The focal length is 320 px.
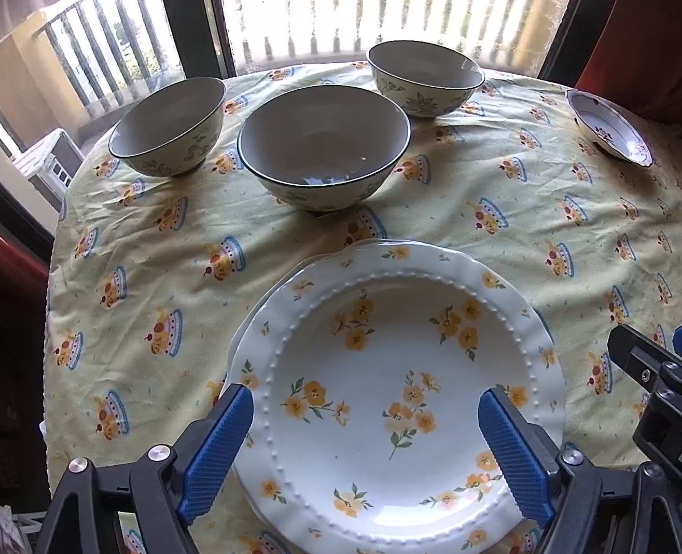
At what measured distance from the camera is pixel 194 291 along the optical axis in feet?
0.772

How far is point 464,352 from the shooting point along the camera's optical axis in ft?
0.631

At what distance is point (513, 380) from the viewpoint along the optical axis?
17.2 cm

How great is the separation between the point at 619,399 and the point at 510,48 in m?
0.728

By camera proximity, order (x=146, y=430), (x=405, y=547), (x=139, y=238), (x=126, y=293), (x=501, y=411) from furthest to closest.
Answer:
(x=139, y=238)
(x=126, y=293)
(x=146, y=430)
(x=405, y=547)
(x=501, y=411)

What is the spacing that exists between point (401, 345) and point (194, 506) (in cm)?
16.0

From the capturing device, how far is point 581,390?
0.194m

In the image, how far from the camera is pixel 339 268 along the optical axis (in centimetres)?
19.7

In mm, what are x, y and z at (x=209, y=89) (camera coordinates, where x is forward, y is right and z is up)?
(269, -138, 195)

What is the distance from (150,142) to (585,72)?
778mm

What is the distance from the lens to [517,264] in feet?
0.798

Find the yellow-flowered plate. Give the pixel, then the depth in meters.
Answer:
(397,406), 0.184 meters

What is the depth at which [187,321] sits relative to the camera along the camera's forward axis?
0.737 ft

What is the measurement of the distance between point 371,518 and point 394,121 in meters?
0.275

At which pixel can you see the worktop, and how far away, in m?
(542, 209), 0.273 m

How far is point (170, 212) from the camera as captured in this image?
272 millimetres

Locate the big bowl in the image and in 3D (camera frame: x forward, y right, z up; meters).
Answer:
(324, 147), at (0.254, -0.015, 0.110)

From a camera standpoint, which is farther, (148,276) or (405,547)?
(148,276)

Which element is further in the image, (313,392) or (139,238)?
(139,238)

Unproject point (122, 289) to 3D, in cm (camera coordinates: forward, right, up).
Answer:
(23.7, -19.6, -0.7)
